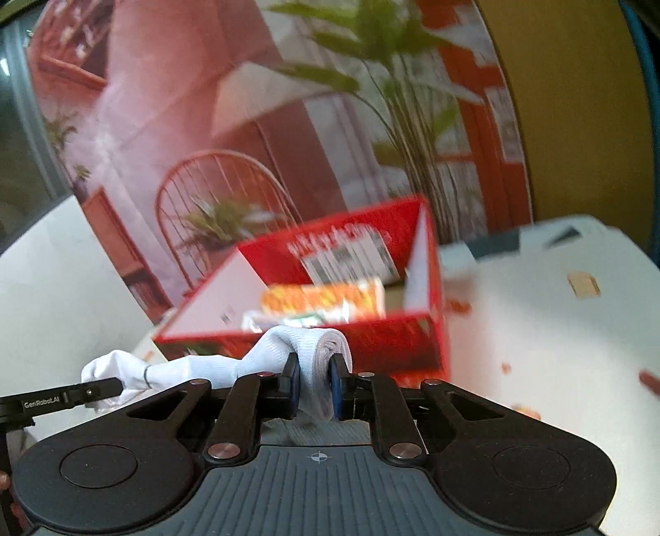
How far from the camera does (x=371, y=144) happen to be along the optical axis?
528 millimetres

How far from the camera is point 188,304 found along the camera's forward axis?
0.372m

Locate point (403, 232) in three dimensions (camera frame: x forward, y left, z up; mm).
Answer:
(380, -112, 72)

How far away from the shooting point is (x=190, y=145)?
0.608m

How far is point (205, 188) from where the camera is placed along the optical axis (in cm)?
66.9

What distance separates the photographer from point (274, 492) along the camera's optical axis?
46mm

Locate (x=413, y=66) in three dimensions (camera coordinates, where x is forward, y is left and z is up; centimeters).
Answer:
(41.7, -17.0, 38.8)

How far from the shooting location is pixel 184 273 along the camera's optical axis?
0.848m

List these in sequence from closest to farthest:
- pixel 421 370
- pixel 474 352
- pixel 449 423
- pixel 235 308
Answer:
pixel 449 423 < pixel 421 370 < pixel 474 352 < pixel 235 308

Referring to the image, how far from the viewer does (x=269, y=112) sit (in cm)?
53.3

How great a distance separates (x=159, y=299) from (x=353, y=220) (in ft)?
2.630

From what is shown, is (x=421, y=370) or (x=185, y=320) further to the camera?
(x=185, y=320)

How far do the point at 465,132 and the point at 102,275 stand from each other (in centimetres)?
129.0

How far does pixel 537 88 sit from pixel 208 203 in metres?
0.743

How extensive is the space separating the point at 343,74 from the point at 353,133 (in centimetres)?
11.9

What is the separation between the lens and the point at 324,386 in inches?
4.88

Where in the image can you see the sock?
(305, 355)

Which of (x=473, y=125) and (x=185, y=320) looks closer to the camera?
(x=185, y=320)
